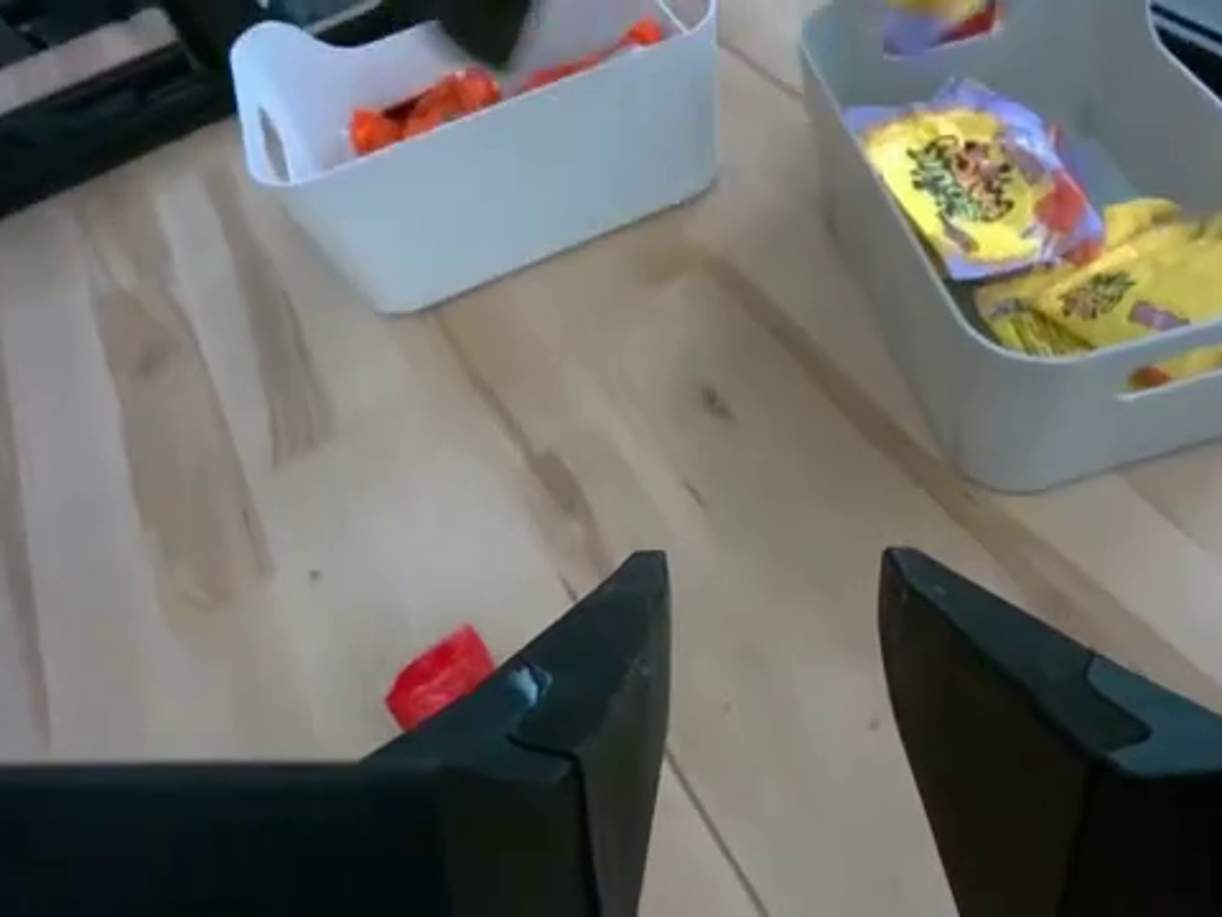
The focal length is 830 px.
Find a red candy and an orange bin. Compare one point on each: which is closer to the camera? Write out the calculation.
Red candy: at (441, 676), depth ≈ 25.5 cm
Orange bin: at (495, 128), depth ≈ 31.4 cm
Compare the depths: 25.5 < 31.4
Answer: red candy
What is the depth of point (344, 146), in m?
0.411
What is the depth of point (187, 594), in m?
0.306
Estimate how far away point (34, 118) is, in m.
0.471
